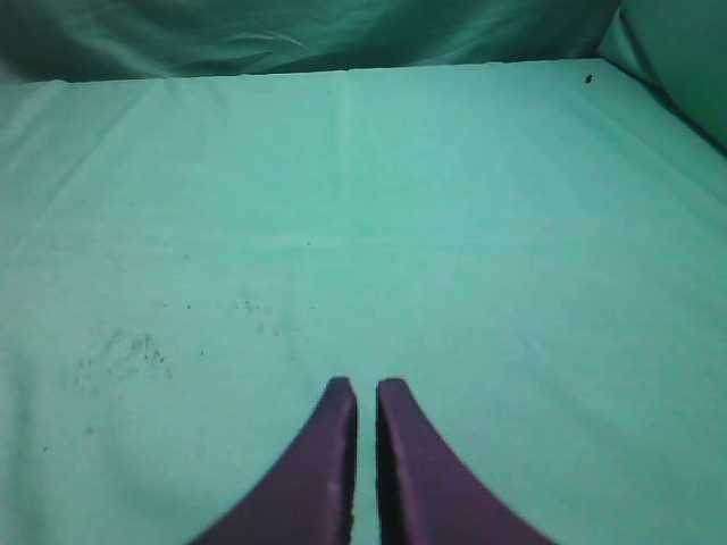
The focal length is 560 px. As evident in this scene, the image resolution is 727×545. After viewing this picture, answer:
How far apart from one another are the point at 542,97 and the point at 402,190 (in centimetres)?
22.5

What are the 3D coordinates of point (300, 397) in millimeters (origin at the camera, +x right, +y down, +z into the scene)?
(-33, 74, 285)

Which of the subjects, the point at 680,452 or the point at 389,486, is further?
the point at 680,452

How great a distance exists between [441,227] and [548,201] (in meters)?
0.09

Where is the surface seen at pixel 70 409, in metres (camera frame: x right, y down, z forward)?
(-0.151, 0.080, 0.288)

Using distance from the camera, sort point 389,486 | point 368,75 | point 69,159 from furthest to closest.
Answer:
1. point 368,75
2. point 69,159
3. point 389,486

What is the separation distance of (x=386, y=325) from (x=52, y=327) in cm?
20.1

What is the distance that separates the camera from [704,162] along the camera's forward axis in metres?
0.45

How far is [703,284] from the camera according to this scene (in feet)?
1.11

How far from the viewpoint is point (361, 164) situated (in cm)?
47.8

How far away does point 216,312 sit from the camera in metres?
0.34

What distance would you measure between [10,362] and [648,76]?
60.5cm

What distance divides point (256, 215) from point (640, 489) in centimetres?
30.1

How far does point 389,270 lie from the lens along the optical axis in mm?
362

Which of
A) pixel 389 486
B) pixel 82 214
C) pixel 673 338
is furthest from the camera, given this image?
pixel 82 214

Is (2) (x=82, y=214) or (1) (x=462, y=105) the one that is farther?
(1) (x=462, y=105)

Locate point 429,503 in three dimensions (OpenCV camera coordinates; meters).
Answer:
(0.008, 0.032, 0.072)

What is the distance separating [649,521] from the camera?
9.00 inches

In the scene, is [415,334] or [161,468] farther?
[415,334]

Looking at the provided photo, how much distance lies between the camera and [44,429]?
0.915ft

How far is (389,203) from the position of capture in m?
0.43

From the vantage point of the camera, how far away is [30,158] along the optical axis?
20.69 inches

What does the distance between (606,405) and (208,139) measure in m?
0.42
